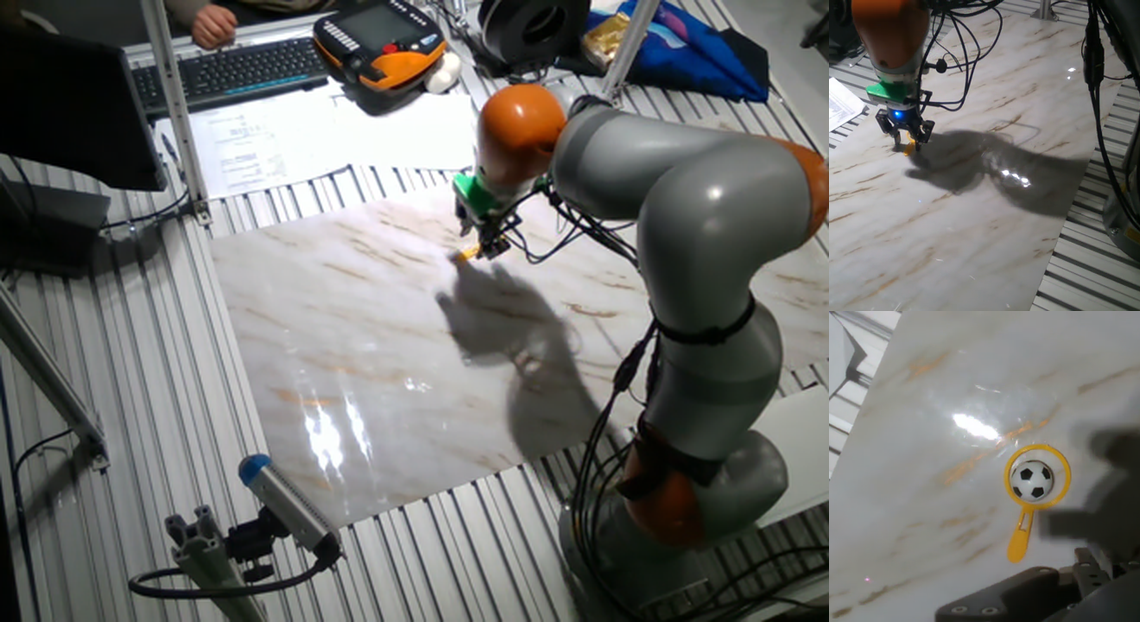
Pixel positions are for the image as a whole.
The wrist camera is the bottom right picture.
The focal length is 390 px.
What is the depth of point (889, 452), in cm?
35.2
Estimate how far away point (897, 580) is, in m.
0.360
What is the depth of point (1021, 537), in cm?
35.7
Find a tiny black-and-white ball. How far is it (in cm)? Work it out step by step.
Position in the image: (1032, 480)
Opposite edges: (1009, 482), (1053, 482)
Size in the image = 1053 - 1009 = 44 px
Actual size ≈ 3.6 cm
Depth = focal length * actual size / size in the image = 390 * 3.6 / 44 = 31.9 cm
